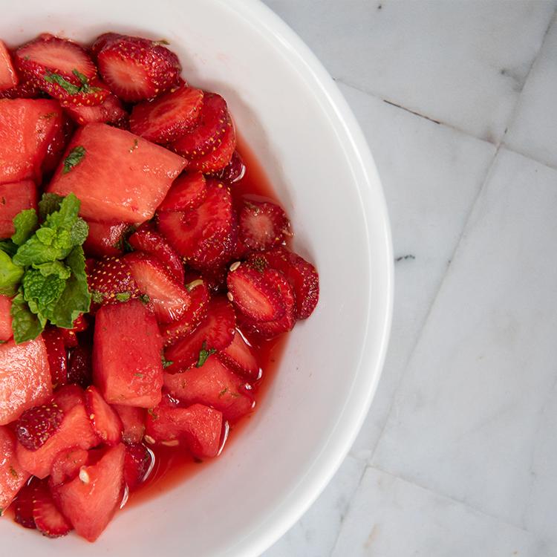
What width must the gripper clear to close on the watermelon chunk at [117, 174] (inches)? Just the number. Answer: 2
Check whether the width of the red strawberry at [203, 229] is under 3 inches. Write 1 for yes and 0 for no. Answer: 1
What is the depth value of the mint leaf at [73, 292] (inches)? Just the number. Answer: 15
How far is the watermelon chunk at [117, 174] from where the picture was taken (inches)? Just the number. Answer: 15
